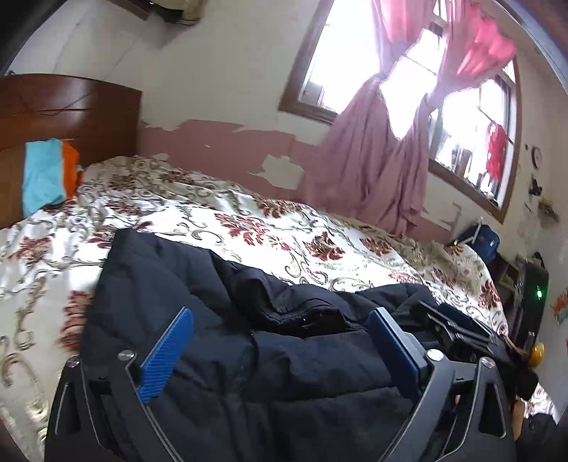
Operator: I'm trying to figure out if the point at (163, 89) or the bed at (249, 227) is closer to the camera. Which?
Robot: bed at (249, 227)
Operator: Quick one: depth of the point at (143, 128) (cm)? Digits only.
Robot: 101.6
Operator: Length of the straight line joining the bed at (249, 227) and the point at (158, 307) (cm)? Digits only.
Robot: 35.8
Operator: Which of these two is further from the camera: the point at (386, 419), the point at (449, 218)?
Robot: point at (449, 218)
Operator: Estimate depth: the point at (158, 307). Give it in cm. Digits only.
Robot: 15.2
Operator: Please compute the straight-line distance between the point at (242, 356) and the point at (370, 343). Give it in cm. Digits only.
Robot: 13.0
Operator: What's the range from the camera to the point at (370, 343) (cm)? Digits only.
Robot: 20.0
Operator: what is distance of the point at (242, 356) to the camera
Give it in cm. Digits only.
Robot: 17.6
